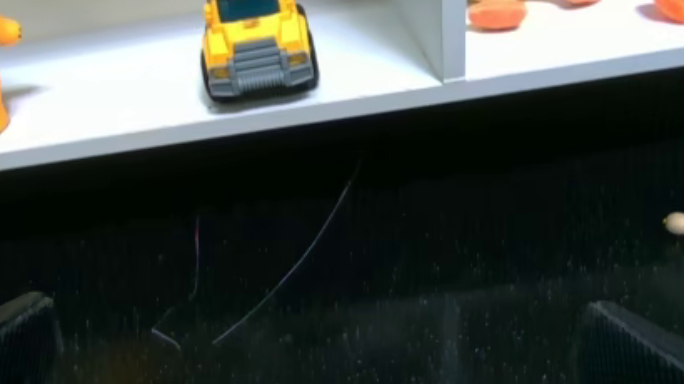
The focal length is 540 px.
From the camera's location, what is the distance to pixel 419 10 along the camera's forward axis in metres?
0.329

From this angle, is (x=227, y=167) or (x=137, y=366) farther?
(x=227, y=167)

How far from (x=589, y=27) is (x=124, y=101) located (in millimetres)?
283

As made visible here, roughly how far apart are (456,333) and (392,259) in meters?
0.062

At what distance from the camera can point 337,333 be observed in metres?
0.288

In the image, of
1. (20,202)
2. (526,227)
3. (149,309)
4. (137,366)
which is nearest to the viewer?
(137,366)

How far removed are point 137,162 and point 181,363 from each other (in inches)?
8.88

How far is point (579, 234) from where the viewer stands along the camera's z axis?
332mm

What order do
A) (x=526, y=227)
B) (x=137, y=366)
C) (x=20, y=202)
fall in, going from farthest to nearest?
(x=20, y=202)
(x=526, y=227)
(x=137, y=366)

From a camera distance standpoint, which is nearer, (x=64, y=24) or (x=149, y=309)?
(x=149, y=309)

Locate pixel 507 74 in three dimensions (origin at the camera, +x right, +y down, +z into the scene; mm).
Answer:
(88, -63, 298)

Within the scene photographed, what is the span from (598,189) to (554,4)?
12.4cm

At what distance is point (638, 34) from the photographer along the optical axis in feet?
1.042

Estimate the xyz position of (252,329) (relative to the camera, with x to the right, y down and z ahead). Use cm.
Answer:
(-4.9, 7.4, 29.3)

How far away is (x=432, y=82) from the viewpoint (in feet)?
0.991

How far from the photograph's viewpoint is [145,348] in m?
0.288

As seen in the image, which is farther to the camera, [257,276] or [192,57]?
[192,57]

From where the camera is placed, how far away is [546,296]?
11.68 inches

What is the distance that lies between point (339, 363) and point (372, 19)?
0.239 meters

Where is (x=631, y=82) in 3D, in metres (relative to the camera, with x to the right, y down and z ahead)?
(0.241, -0.092, 0.476)

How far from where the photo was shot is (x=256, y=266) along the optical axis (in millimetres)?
334

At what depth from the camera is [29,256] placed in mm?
361

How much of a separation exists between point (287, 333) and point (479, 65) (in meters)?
0.180
